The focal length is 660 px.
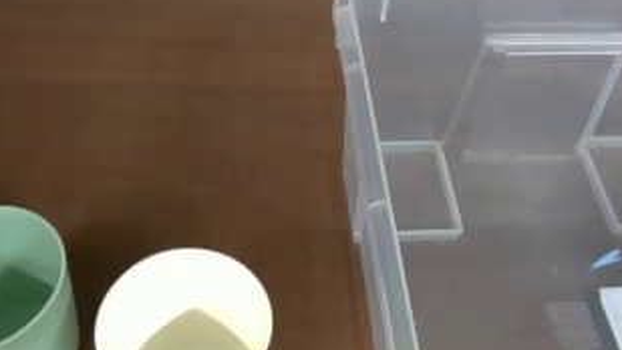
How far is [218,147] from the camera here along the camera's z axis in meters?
0.461

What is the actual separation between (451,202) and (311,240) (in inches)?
3.95

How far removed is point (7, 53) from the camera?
50.4 cm

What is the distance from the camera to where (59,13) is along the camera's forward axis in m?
0.536

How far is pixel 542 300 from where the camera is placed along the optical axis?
0.403 metres

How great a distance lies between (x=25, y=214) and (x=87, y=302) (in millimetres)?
87

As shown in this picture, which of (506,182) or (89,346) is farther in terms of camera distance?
(506,182)

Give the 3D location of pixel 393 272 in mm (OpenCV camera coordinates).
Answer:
(32, 38, 257)

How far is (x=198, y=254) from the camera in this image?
309 mm

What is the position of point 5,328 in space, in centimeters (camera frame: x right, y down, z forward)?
(-17.4, 8.8, 36.2)

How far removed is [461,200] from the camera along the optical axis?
0.445 m

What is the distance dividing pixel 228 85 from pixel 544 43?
22.7 centimetres

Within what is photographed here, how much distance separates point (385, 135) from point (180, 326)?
0.650 feet

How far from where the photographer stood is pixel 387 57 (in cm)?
40.0

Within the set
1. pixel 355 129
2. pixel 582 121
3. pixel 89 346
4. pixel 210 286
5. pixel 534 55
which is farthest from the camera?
pixel 582 121

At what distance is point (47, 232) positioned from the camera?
0.313 m

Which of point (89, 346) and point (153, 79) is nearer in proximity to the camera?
point (89, 346)

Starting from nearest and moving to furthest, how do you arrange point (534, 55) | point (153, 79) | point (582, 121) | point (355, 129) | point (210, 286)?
point (355, 129), point (210, 286), point (534, 55), point (582, 121), point (153, 79)

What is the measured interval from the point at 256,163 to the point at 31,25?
0.765 ft

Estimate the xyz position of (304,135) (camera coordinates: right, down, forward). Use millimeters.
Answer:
(-5, -28, 473)

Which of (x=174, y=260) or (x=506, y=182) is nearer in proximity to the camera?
(x=174, y=260)

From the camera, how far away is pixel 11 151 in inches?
17.51

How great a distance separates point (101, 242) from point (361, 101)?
0.651 feet
